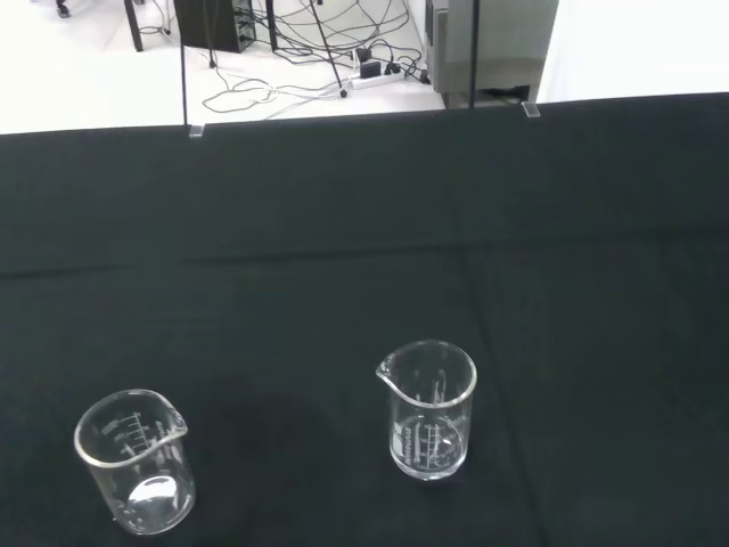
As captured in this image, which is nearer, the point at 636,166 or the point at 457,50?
the point at 636,166

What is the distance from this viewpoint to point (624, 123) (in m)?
1.007

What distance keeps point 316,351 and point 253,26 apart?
2.597 meters

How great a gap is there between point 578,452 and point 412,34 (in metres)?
2.669

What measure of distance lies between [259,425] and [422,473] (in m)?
0.151

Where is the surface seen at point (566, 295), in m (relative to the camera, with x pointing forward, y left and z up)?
(0.728, -0.208, -0.022)

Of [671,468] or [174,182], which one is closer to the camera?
[671,468]

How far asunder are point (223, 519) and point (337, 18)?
2919mm

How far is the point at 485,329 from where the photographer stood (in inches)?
27.28

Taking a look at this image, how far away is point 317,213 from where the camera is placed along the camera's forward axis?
33.75 inches

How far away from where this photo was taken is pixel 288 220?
0.846 meters

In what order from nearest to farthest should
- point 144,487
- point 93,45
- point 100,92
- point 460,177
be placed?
1. point 144,487
2. point 460,177
3. point 100,92
4. point 93,45

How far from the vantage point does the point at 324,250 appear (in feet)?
2.622

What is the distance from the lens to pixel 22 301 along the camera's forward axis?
0.747 m

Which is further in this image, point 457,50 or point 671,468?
point 457,50

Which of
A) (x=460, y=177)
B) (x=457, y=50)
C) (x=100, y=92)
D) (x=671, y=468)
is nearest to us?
(x=671, y=468)

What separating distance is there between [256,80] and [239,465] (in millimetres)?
2332

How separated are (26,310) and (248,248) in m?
0.240

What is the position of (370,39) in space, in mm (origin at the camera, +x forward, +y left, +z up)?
(2938, -13, 991)

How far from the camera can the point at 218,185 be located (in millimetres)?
912

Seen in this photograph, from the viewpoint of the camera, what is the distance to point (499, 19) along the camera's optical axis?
2.167m

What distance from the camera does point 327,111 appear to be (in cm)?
250.4

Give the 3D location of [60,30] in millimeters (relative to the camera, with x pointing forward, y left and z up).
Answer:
(3128, 1365, 1091)
